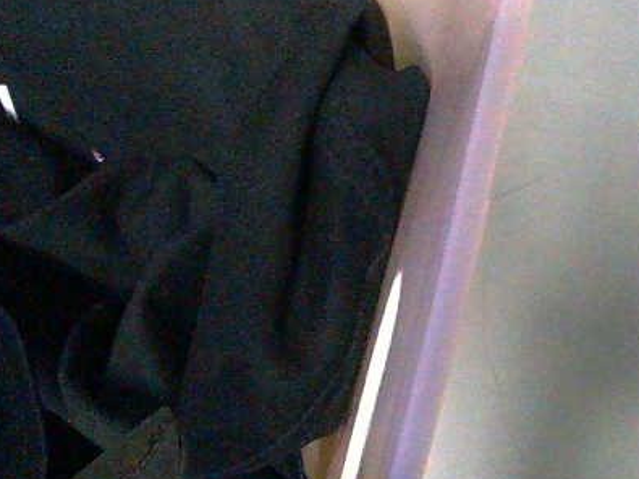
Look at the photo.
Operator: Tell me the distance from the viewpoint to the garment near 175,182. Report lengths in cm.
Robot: It's about 22.6 centimetres away.
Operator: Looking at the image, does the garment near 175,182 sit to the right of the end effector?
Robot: No.
